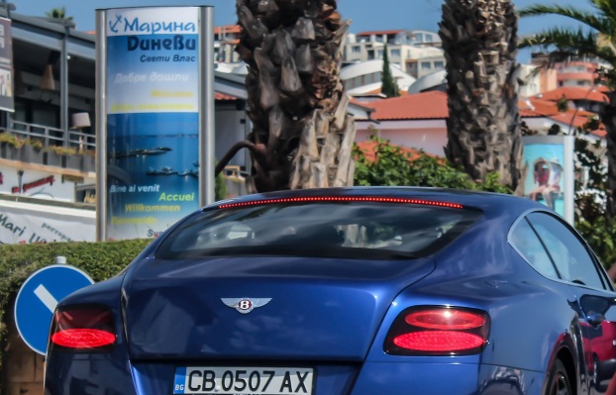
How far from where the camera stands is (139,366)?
272 inches

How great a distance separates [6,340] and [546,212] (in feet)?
16.5

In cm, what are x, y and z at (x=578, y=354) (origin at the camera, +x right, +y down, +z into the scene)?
(112, 65, 757)

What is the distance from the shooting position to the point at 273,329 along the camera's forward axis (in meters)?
6.75

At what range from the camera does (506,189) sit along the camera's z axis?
87.9 ft

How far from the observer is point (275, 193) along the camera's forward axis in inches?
314

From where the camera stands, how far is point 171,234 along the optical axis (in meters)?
7.62

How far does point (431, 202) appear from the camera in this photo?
7721 mm

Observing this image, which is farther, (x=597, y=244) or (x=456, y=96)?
(x=597, y=244)

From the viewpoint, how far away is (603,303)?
829 centimetres

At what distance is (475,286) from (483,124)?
21314 mm

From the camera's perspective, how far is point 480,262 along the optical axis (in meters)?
7.21

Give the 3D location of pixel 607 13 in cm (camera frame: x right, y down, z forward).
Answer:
(574, -353, 3504)

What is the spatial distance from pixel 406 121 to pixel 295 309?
65920 mm

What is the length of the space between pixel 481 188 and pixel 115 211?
814 centimetres

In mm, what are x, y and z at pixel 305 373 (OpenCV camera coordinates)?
(-9, 642, 6714)

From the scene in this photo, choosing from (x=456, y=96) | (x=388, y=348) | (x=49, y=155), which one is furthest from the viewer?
(x=49, y=155)

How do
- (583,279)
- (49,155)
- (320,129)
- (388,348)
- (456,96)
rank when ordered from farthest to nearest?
1. (49,155)
2. (456,96)
3. (320,129)
4. (583,279)
5. (388,348)

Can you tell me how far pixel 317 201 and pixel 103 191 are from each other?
10750 mm

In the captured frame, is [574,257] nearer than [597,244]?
Yes

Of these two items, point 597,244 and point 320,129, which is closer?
point 320,129

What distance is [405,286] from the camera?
268 inches

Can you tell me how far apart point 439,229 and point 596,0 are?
2825cm
